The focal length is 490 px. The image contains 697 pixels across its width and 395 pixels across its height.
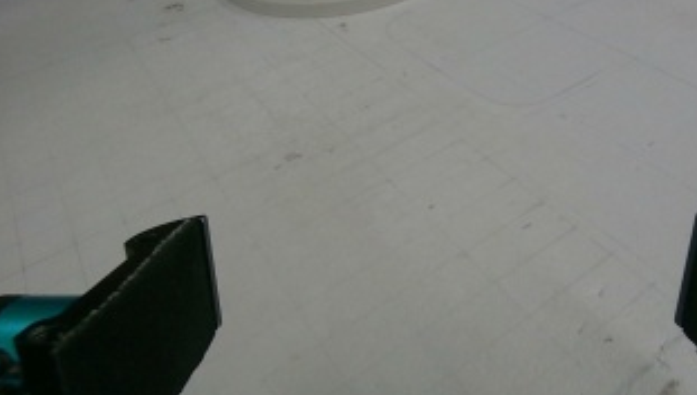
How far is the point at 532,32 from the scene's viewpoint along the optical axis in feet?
1.062

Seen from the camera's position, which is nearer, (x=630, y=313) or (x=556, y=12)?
(x=630, y=313)

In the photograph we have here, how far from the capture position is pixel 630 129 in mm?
244

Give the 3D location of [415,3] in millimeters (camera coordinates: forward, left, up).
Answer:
(376, -53, 149)

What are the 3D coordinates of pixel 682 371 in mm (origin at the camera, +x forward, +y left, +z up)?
(156, -116, -60)

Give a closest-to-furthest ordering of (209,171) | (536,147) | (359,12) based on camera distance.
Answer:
1. (536,147)
2. (209,171)
3. (359,12)

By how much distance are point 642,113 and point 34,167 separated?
342mm

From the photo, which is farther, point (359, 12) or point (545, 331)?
point (359, 12)

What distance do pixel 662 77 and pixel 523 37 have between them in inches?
3.61

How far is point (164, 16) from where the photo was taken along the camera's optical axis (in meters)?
0.419

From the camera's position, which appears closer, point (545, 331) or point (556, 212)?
point (545, 331)

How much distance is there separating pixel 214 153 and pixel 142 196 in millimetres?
43

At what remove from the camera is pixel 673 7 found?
0.321m

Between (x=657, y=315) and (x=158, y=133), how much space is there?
27.6cm

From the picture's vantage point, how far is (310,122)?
28.8 cm

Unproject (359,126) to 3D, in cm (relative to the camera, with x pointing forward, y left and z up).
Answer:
(27.9, -0.7, 4.0)

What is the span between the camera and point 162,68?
1.172ft

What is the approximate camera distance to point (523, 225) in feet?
0.694

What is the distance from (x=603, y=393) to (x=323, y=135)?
0.613ft

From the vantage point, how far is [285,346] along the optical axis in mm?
190

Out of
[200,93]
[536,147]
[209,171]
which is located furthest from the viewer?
[200,93]

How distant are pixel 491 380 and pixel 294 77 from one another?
23.0cm

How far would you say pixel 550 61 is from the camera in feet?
0.975
